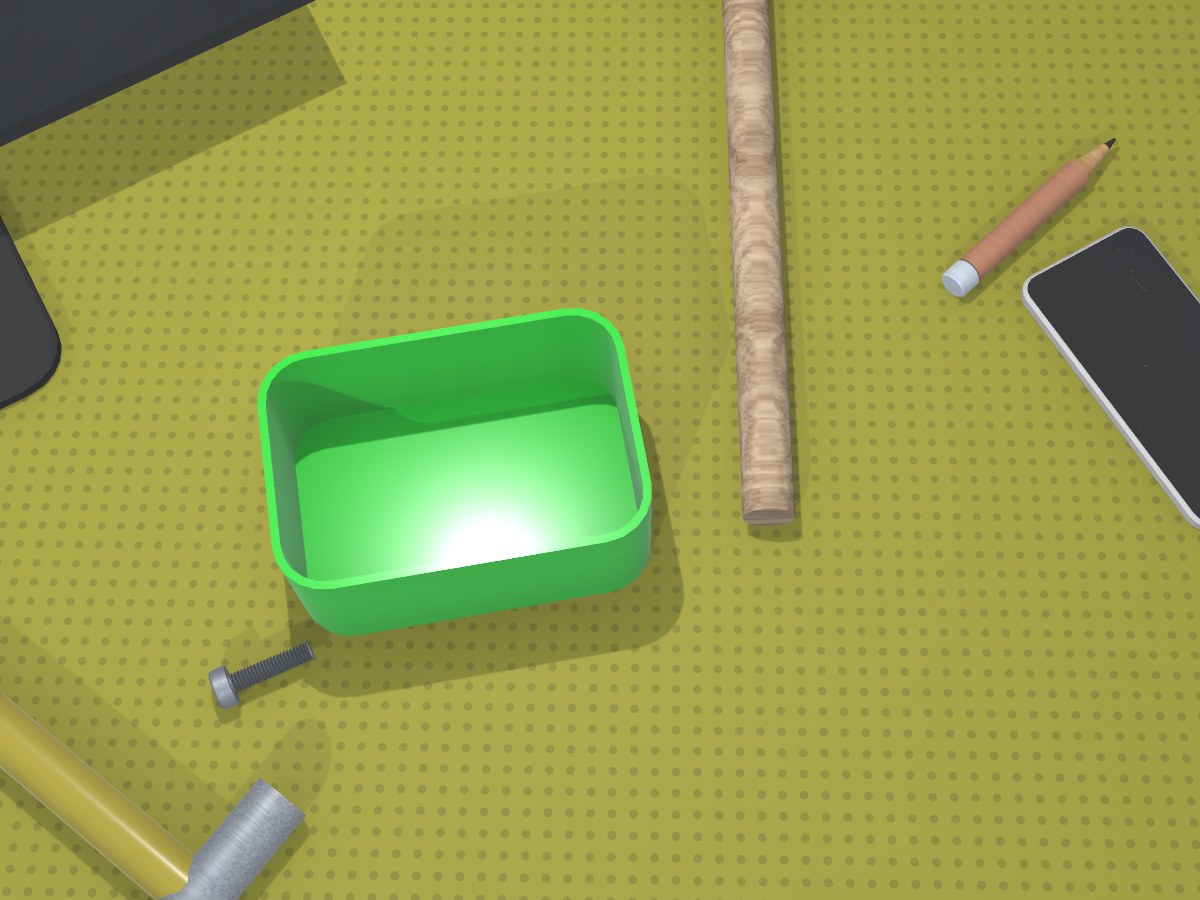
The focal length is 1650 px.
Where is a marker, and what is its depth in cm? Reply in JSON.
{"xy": [1022, 222], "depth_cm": 83.7}
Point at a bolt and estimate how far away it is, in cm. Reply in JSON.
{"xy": [255, 674], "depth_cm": 75.8}
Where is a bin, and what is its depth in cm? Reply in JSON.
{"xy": [456, 471], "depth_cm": 80.5}
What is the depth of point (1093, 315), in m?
0.82
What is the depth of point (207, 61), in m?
0.90
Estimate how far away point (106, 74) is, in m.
0.78
